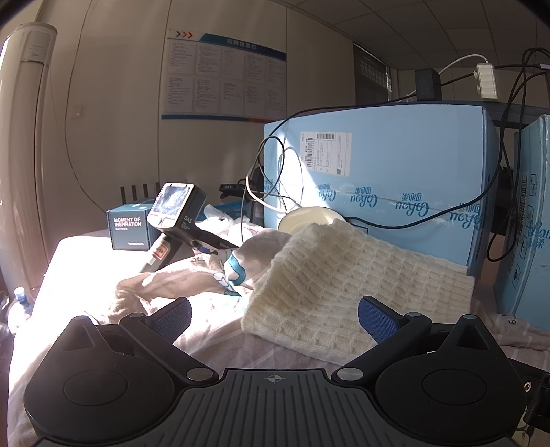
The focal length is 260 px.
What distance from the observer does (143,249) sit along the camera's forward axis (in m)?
0.521

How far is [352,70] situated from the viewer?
8.846ft

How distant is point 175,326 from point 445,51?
4.010m

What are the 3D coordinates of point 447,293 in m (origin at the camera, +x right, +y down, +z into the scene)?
(0.194, 0.064, 0.238)

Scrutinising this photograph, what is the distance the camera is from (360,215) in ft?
1.306

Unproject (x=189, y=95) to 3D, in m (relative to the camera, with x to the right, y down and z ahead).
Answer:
(-0.649, -1.062, 1.643)

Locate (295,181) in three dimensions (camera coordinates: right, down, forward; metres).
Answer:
(0.039, -0.113, 0.509)

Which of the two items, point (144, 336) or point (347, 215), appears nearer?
point (144, 336)

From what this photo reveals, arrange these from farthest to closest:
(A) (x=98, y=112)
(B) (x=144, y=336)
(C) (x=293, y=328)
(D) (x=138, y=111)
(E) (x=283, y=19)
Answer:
1. (E) (x=283, y=19)
2. (D) (x=138, y=111)
3. (A) (x=98, y=112)
4. (C) (x=293, y=328)
5. (B) (x=144, y=336)

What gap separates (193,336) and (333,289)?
15.9 centimetres

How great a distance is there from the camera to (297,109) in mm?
2303

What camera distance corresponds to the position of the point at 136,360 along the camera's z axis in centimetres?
5.9

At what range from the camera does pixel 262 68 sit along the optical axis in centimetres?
194.8

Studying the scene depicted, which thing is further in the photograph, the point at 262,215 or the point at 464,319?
the point at 262,215

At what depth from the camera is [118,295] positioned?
0.275 meters

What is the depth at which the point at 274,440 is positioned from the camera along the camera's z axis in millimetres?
38

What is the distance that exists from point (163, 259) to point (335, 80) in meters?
3.002

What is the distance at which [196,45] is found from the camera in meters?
1.531

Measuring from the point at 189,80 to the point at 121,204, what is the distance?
1045 mm

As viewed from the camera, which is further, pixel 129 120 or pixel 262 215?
pixel 129 120

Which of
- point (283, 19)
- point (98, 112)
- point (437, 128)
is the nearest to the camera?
point (437, 128)

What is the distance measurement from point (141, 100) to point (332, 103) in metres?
2.050

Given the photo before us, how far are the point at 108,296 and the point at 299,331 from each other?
0.974 feet
